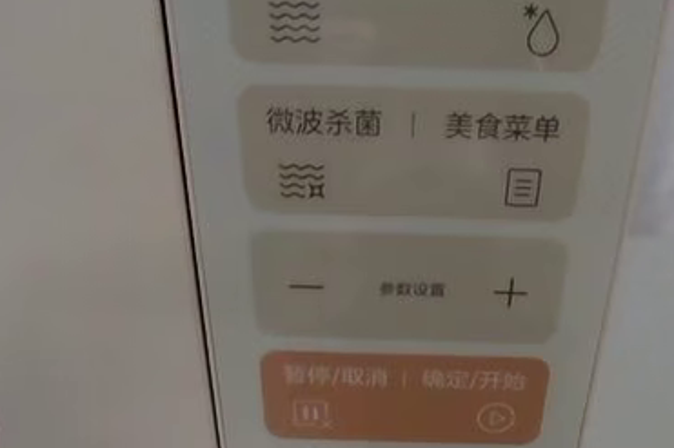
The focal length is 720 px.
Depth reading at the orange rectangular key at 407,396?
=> 15 cm
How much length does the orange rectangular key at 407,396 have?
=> 6 cm
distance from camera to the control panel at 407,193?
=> 13 cm
